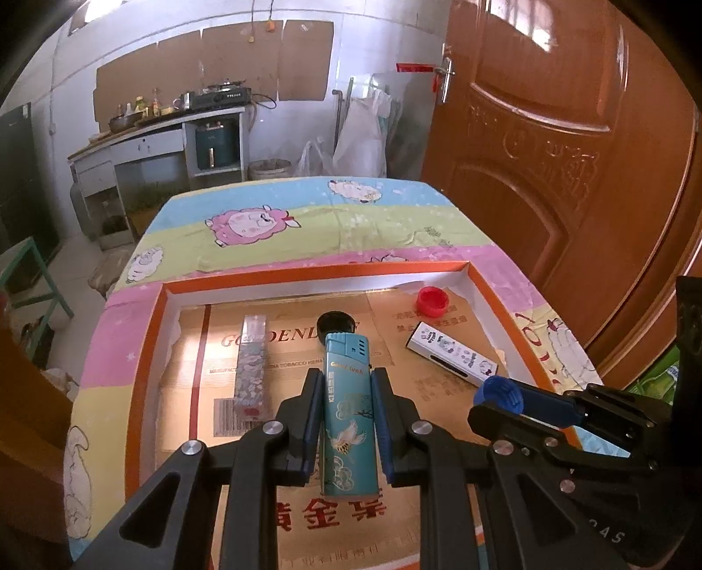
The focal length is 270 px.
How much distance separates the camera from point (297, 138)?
62.76 inches

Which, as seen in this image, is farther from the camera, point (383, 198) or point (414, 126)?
point (414, 126)

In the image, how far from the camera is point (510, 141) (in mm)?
507

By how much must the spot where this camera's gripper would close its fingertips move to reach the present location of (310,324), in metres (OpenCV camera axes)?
(-0.031, -0.020, 0.091)

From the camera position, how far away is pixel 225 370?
0.593 feet

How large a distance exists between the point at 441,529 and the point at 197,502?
6.0 cm

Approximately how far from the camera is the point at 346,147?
48.75 inches

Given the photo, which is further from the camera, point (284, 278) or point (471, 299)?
point (471, 299)

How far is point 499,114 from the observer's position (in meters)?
0.50

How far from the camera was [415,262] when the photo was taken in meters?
0.25

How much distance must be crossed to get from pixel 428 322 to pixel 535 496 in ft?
0.65

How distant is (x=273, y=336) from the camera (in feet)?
0.68

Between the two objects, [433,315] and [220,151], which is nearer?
[433,315]

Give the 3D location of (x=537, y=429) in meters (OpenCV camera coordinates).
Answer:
(0.087, 0.057, 0.092)

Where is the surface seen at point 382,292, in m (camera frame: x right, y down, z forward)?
(0.032, -0.014, 0.257)

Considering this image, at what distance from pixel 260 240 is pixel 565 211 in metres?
0.60

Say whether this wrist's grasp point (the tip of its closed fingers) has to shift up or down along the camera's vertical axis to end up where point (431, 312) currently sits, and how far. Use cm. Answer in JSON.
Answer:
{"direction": "up", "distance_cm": 2.9}

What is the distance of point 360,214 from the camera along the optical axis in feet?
1.24

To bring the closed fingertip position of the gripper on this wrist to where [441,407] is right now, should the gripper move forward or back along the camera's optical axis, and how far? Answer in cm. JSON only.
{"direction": "forward", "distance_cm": 4.8}

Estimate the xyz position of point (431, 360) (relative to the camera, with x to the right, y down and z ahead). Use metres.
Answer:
(0.066, 0.043, 0.204)

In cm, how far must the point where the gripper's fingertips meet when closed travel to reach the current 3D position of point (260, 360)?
6.9

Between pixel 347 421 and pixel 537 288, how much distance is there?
0.64 metres

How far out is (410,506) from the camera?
130mm

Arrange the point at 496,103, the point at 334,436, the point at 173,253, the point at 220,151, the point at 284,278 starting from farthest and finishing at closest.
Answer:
the point at 220,151
the point at 496,103
the point at 173,253
the point at 284,278
the point at 334,436

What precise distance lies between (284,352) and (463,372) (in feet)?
0.46

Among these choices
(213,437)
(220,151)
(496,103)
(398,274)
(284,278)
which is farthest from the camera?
(220,151)

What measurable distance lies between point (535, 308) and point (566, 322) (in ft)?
1.07
